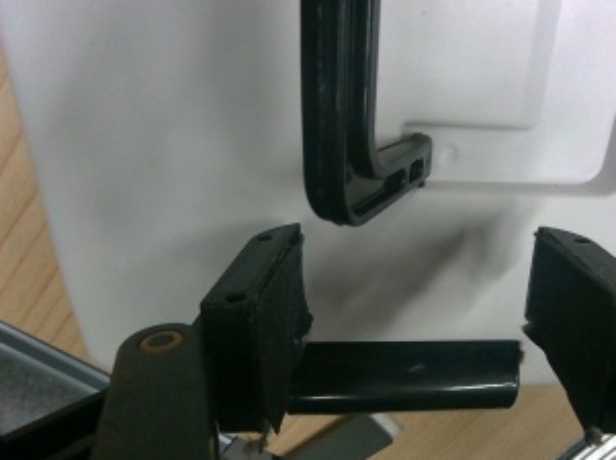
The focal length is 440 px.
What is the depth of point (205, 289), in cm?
11.9
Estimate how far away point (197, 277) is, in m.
0.118
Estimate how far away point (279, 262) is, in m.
0.082
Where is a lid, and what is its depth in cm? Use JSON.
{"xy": [148, 154], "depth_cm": 10.5}
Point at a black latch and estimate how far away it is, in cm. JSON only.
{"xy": [404, 375], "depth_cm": 12.9}
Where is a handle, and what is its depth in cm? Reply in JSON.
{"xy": [338, 113], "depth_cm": 6.3}
